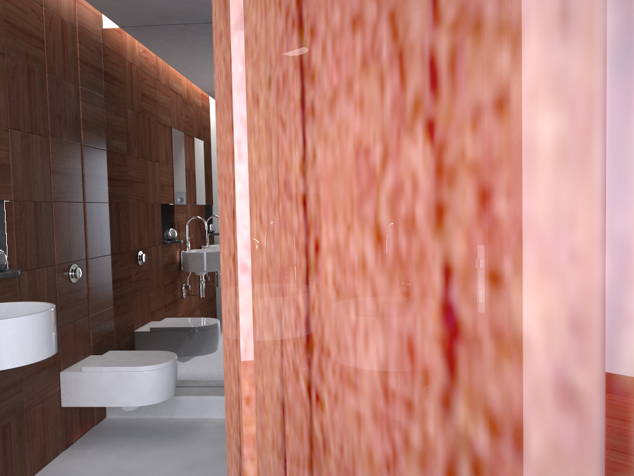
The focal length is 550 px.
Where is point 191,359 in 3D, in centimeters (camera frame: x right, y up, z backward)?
(-77, -75, -337)

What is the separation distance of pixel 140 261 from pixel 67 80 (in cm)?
110

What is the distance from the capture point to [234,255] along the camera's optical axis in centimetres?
52

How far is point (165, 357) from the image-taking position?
114 inches

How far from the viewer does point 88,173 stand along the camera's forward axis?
310 centimetres

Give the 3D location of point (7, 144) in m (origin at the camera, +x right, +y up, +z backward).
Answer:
(-1.35, 0.41, -2.40)

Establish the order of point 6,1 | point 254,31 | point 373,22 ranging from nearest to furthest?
point 373,22 < point 254,31 < point 6,1

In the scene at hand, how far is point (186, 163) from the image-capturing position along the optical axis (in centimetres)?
331

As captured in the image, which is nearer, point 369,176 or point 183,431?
point 369,176

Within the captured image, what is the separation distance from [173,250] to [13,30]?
142 cm

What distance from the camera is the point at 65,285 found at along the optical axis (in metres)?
2.85

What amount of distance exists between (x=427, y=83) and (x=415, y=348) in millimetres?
106

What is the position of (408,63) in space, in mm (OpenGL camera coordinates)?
(37, 71, -223)

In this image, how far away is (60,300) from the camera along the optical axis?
2.79 m

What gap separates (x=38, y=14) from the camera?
265 cm

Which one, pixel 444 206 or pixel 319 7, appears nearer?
pixel 444 206

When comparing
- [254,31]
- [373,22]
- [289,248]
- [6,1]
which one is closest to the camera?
[373,22]

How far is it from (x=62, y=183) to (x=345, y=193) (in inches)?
114

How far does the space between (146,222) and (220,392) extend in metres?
1.12

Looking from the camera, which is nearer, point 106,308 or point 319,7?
point 319,7

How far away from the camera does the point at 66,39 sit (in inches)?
114

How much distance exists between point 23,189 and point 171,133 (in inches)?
39.6

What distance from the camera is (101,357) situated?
294 centimetres
